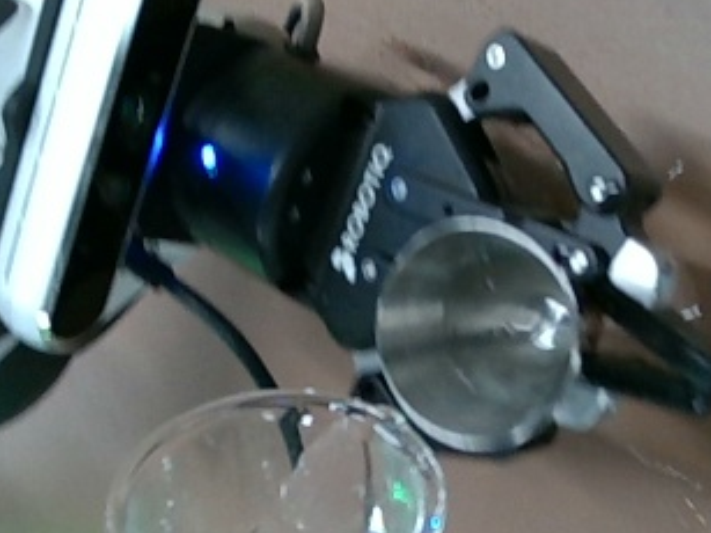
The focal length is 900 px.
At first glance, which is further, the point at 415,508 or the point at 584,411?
the point at 584,411

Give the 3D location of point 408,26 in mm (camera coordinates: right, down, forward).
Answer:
(22, -101, 381)

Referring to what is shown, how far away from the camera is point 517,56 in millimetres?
251

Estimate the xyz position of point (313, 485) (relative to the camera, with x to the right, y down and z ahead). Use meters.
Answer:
(-0.007, 0.039, 0.157)

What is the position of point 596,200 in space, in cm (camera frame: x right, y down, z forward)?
(6.4, -1.7, 23.9)

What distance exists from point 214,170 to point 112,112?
0.05 metres

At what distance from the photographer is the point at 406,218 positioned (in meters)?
0.27

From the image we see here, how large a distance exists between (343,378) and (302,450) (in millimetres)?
263

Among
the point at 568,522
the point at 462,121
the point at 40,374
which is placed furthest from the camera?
the point at 40,374

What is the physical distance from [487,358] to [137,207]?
5.33 inches

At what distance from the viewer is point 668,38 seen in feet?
1.00

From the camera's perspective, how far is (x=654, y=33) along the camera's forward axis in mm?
309

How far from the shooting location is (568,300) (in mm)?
208

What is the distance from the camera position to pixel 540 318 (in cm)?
21.3

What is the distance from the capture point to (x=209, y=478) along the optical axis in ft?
0.51

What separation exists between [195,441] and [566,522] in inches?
9.04

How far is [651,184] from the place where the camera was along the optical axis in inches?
9.66

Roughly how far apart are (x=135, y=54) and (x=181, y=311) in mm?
270

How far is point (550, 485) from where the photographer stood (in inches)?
13.76

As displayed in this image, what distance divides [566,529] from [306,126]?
188 millimetres

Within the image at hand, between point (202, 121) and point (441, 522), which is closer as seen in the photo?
point (441, 522)

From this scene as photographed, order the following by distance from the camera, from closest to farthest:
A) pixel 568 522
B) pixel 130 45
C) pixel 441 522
pixel 441 522 < pixel 130 45 < pixel 568 522
